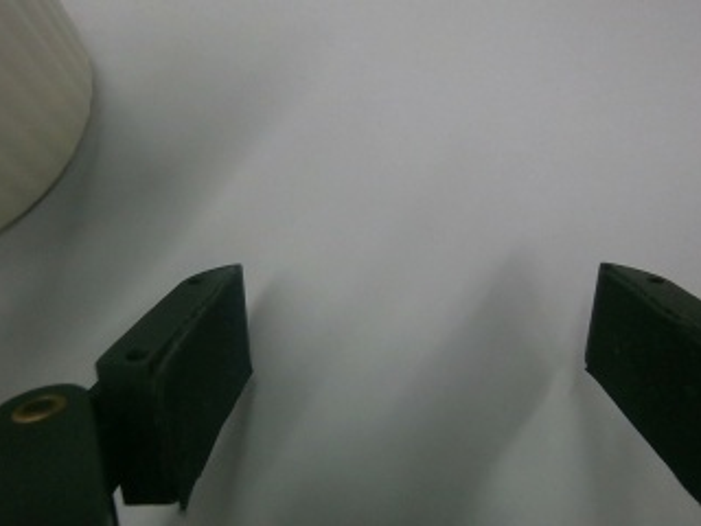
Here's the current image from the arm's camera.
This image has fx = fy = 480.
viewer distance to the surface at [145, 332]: 69 millimeters
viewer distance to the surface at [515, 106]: 136 millimeters
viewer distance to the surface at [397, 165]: 127 millimeters
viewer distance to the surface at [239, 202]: 122 millimeters
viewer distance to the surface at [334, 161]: 127 millimeters
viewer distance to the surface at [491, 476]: 104 millimeters
